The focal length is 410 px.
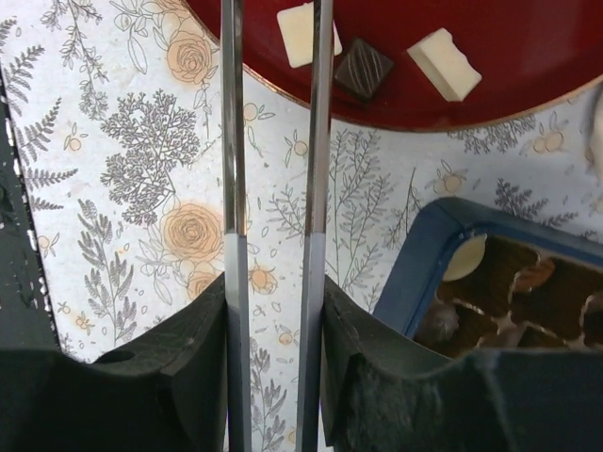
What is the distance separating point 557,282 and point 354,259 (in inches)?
4.66

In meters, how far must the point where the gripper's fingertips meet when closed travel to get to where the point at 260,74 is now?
0.113

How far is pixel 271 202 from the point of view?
0.254m

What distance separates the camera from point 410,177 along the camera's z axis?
0.249 metres

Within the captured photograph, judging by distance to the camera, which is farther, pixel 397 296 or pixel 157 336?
pixel 397 296

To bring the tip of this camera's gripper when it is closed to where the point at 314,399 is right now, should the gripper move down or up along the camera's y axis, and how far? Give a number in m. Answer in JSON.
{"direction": "down", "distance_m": 0.027}

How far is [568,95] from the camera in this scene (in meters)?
0.208

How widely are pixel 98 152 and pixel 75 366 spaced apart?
24.1cm

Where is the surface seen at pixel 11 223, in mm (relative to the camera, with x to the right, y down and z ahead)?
(-193, -2, 259)

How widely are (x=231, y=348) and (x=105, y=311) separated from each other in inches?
8.32

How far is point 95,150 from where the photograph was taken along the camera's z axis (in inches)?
9.63

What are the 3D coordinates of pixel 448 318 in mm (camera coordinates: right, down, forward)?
(88, 56, 251)

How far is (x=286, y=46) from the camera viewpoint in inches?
8.19

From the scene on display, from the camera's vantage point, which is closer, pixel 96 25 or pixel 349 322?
pixel 349 322

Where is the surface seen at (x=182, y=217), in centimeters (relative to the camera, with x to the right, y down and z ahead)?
(-7.7, -0.6, 25.8)

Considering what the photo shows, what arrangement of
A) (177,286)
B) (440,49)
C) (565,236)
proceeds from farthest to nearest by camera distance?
(177,286), (565,236), (440,49)

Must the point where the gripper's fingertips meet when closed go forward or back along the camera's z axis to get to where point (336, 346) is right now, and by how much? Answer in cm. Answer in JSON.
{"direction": "back", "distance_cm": 6.3}

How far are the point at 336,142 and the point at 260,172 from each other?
0.049 m

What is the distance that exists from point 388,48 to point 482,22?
0.163ft

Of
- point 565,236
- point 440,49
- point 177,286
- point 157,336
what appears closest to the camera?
point 157,336

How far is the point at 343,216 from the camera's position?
0.257 meters

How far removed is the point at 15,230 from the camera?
10.24 inches

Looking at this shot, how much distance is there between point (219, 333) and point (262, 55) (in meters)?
0.166

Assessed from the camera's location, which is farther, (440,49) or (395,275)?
(395,275)

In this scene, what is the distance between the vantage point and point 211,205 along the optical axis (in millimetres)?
255

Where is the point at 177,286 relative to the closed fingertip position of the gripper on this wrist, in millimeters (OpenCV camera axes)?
(-75, 21, 124)

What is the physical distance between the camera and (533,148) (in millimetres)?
244
